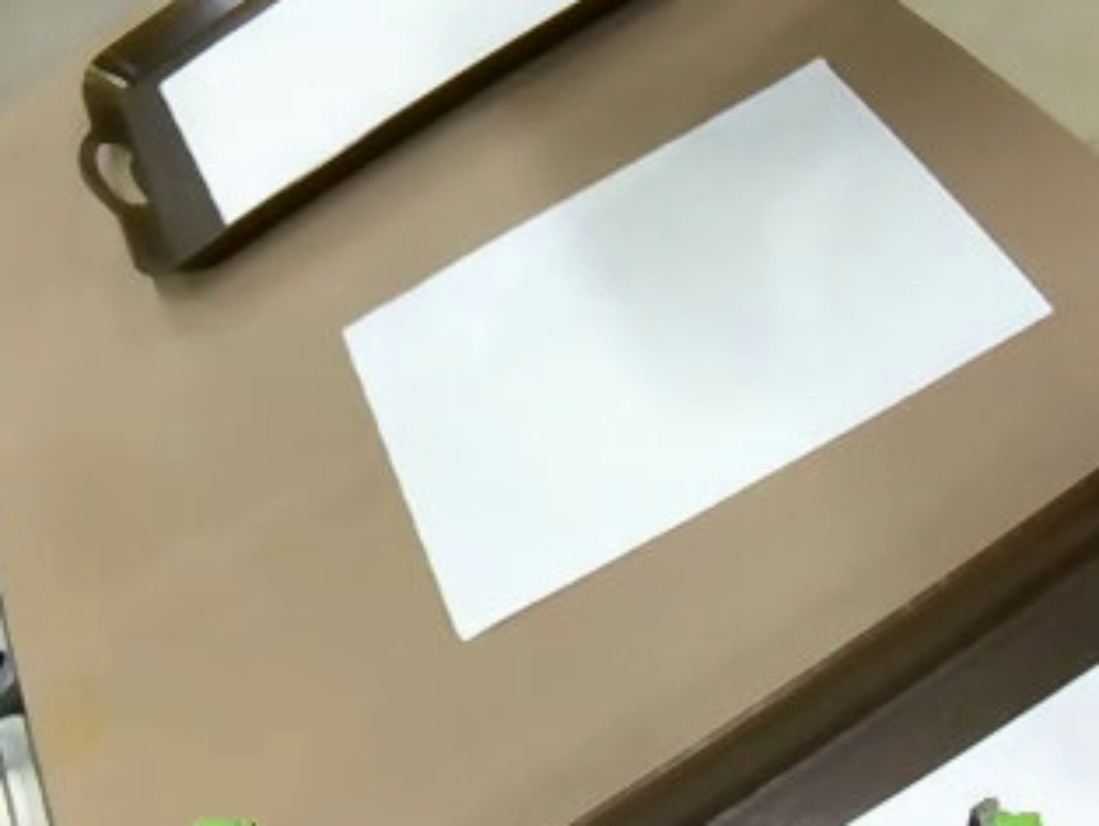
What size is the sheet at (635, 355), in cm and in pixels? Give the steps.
True size: about 29.4 cm
Endpoints: (403, 485), (938, 187)
Size in the image = sqrt((938 - 403)^2 + (485 - 187)^2) = 612 px
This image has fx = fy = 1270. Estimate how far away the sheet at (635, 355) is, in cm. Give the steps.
Distance = focal length * true size / size in the image = 1270 * 29.4 / 612 = 61.0 cm
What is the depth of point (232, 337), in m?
0.693
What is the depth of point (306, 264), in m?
0.701
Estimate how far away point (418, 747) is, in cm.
52.2
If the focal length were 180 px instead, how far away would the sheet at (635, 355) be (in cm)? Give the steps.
Distance = focal length * true size / size in the image = 180 * 29.4 / 612 = 8.6 cm
